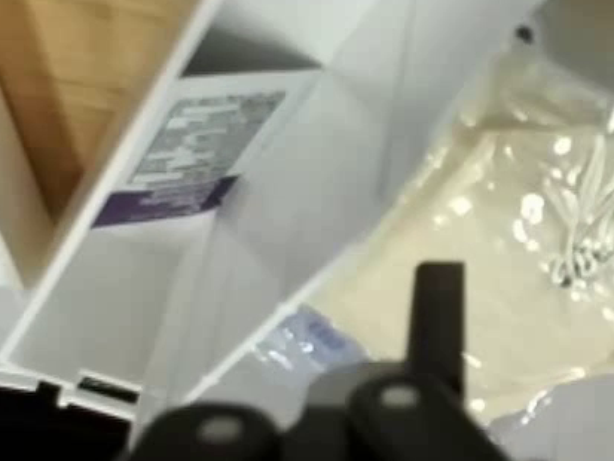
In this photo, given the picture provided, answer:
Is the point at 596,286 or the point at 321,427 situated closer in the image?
the point at 321,427

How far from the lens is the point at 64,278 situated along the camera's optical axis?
248 millimetres

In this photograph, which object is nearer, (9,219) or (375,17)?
(375,17)

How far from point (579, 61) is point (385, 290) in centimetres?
8.6

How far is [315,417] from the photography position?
0.413 ft

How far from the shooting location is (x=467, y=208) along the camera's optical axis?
0.175 metres

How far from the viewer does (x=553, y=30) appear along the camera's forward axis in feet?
0.408

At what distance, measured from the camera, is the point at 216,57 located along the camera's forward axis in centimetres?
19.8

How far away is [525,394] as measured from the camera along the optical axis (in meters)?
0.211

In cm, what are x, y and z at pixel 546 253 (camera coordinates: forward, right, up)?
(17.5, 3.9, -0.4)

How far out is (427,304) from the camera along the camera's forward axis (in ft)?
0.476

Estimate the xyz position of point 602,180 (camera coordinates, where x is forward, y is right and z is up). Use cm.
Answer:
(15.9, 4.4, 0.7)

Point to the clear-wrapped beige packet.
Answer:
(491, 252)

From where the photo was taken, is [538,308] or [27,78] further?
[27,78]

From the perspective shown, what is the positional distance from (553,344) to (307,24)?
2.81 inches

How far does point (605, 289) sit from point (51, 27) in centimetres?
11.4

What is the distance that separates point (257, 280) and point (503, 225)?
0.149 ft

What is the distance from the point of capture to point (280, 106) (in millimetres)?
208
